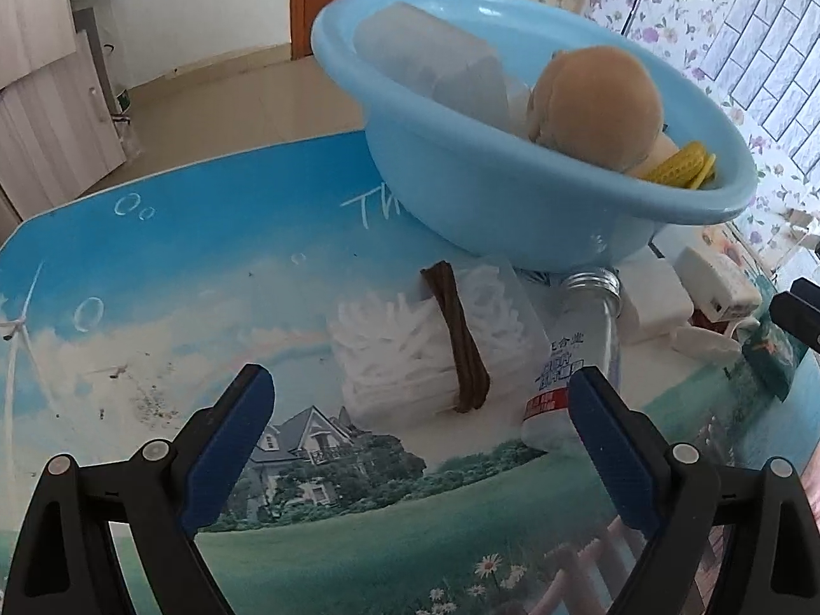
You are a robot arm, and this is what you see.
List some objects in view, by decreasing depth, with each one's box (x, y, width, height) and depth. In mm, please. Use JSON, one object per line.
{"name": "white box", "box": [674, 247, 88, 76], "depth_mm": 167}
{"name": "yellow corn", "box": [644, 141, 65, 48], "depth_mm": 148}
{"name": "clear glass bottle", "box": [521, 268, 100, 185], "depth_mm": 144}
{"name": "translucent plastic container", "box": [328, 258, 222, 169], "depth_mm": 138}
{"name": "brown strip", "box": [421, 261, 69, 152], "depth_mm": 127}
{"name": "translucent plastic container", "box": [354, 3, 157, 128], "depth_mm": 117}
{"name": "round beige bread bun", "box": [527, 46, 137, 126], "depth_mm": 102}

